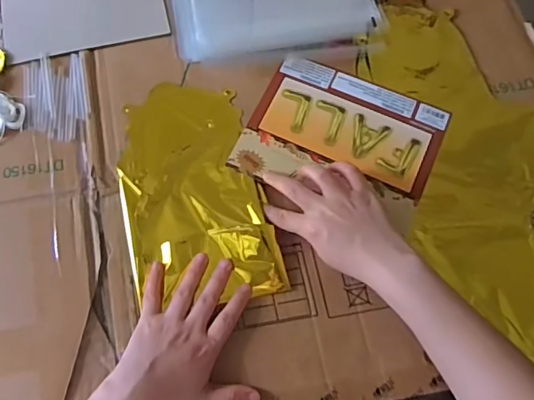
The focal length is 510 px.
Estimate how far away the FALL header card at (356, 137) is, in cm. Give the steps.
Endpoints: (256, 107), (429, 175)
Real size ≈ 19.9 cm
Size in the image = √((429 − 256)² + (175 − 107)²) = 186 px
Depth = focal length × real size / size in the image = 510 × 19.9 / 186 = 54.6 cm
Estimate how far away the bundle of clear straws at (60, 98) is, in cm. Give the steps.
Endpoints: (69, 55), (69, 141)
Real size ≈ 9.6 cm
Size in the image = 141 − 55 = 86 px
Depth = focal length × real size / size in the image = 510 × 9.6 / 86 = 56.9 cm
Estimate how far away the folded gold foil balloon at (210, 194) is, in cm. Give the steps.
Endpoints: (167, 83), (167, 299)
Real size ≈ 22.6 cm
Size in the image = 299 − 83 = 216 px
Depth = focal length × real size / size in the image = 510 × 22.6 / 216 = 53.4 cm
